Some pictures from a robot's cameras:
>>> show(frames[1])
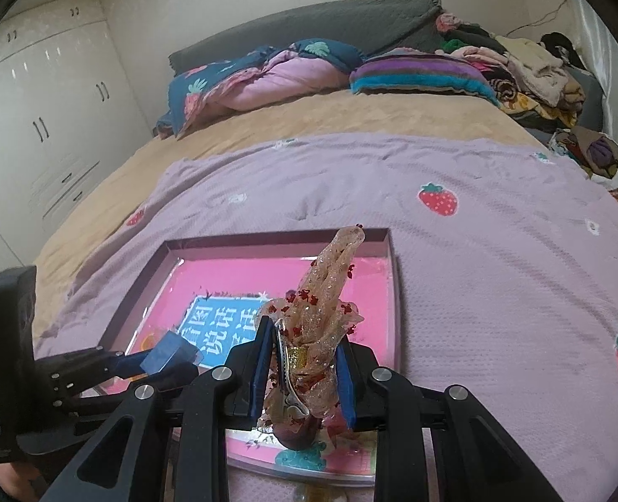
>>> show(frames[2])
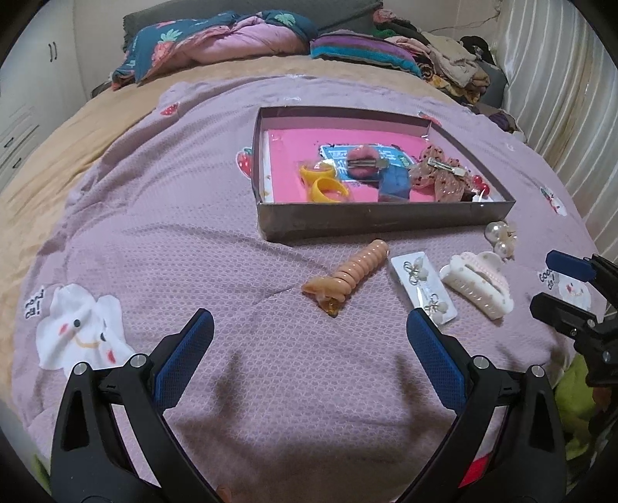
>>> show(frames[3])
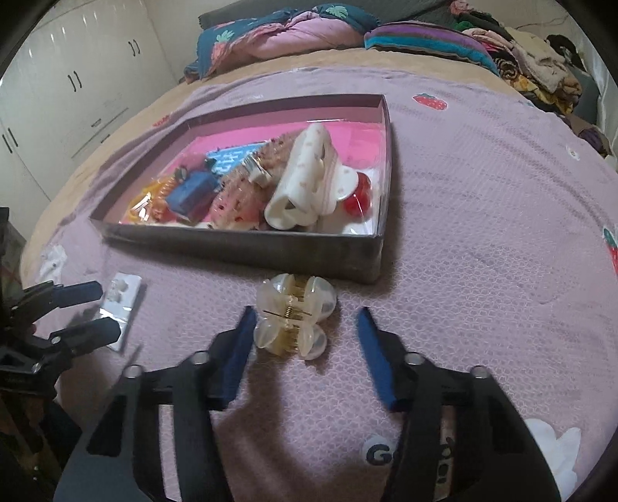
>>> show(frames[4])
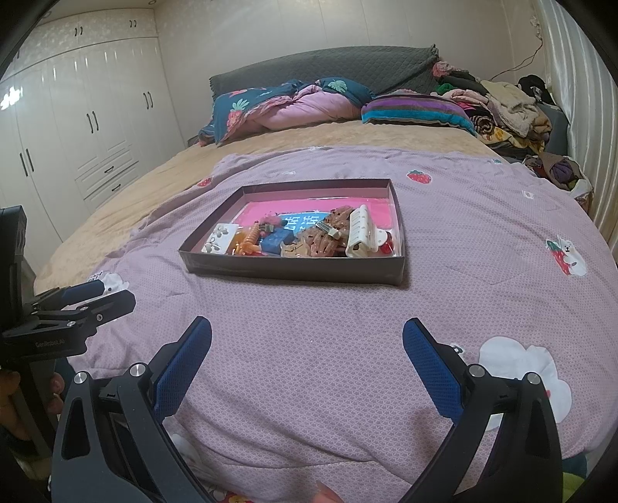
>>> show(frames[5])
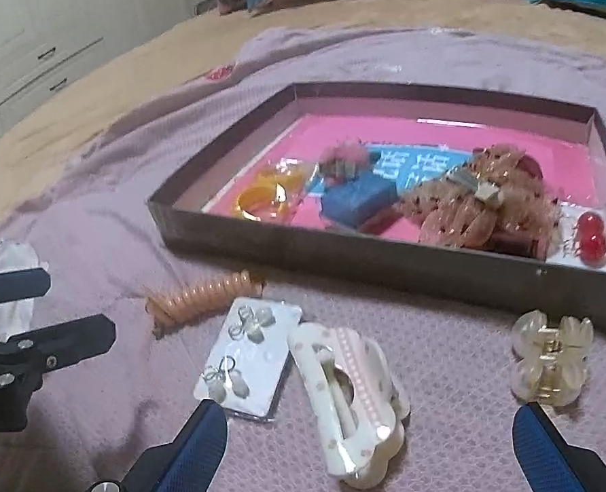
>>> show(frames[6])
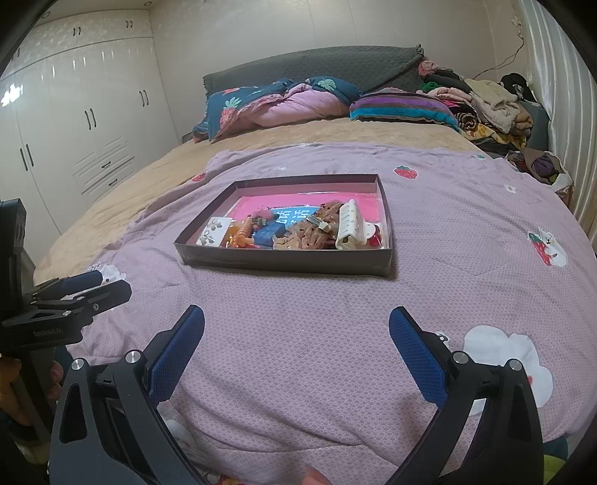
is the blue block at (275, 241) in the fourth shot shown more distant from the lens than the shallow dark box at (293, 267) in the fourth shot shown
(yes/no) Yes
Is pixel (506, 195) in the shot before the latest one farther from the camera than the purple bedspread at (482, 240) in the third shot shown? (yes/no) Yes
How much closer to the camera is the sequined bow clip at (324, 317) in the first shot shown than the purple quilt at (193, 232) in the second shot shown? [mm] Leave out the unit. 70
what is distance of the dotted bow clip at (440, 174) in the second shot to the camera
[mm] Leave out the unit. 229
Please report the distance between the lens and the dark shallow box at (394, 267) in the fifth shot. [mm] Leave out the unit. 210
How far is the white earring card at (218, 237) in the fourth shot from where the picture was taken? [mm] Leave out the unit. 338
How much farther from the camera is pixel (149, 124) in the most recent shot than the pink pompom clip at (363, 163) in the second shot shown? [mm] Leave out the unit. 1777
